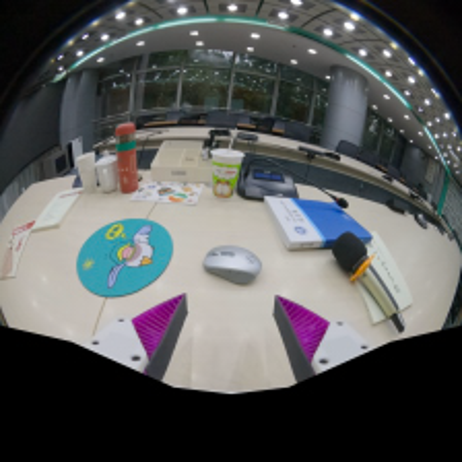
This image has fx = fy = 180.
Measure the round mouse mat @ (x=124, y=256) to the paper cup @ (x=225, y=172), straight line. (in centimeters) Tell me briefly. Around 31.8 cm, point to point.
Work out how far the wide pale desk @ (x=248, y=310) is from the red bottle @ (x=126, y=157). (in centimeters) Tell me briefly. It comes to 51.2 cm.
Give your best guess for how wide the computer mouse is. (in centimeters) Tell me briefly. 5.9 cm or so.
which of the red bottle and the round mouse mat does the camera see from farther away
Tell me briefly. The red bottle sits farther back.
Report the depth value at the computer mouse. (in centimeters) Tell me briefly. 28.8 cm from the camera.
